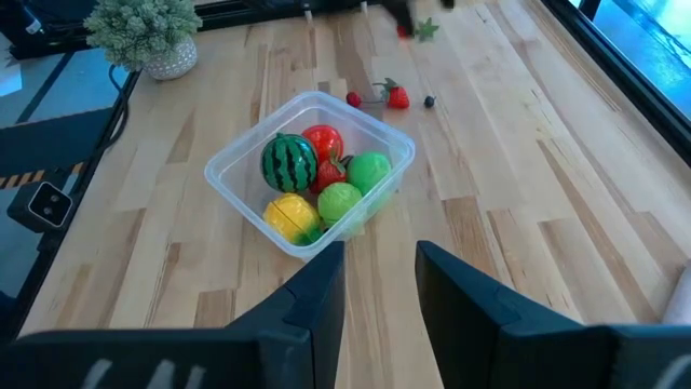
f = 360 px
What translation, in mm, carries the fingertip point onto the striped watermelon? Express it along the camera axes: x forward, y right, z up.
(263, -78, 58)
